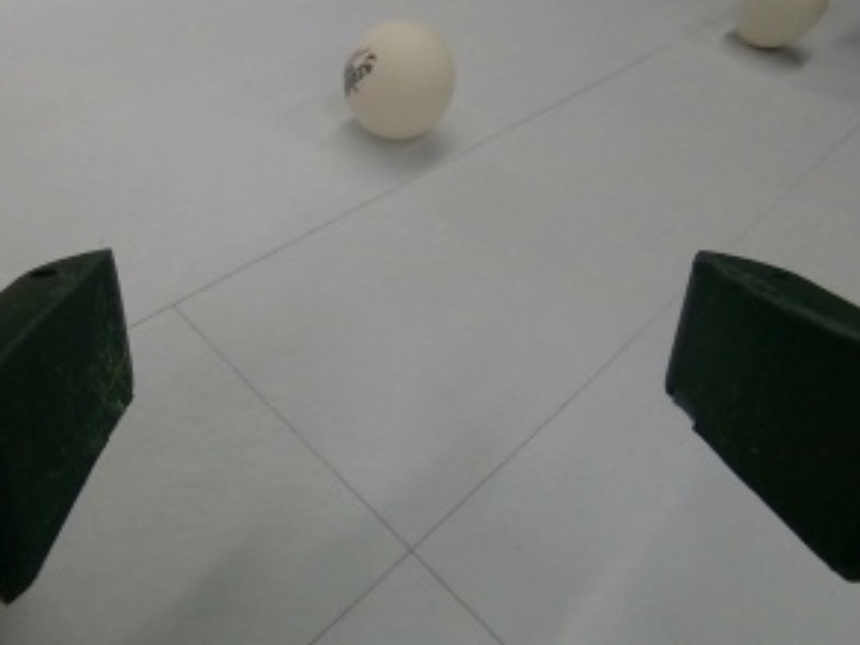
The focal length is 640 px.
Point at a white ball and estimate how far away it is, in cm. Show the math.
Location: (399, 66)
Edges: (346, 79), (455, 79)
Size in the image = 455 − 346 = 109 px
True size ≈ 3.8 cm
Depth = focal length × true size / size in the image = 640 × 3.8 / 109 = 22.3 cm
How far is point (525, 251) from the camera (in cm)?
20.1
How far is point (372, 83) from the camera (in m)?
0.213
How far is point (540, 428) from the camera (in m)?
0.158
